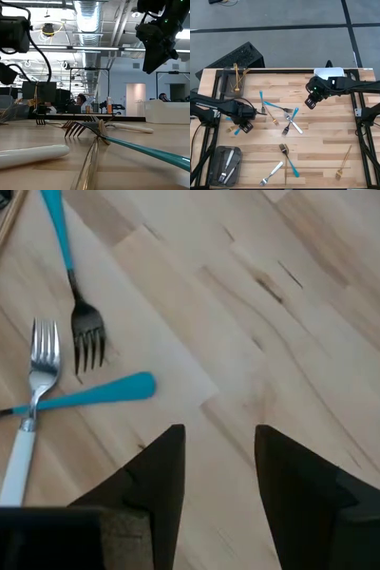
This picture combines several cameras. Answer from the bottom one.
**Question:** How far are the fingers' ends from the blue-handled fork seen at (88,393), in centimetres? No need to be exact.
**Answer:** around 18cm

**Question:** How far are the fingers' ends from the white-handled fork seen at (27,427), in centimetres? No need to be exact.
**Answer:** around 20cm

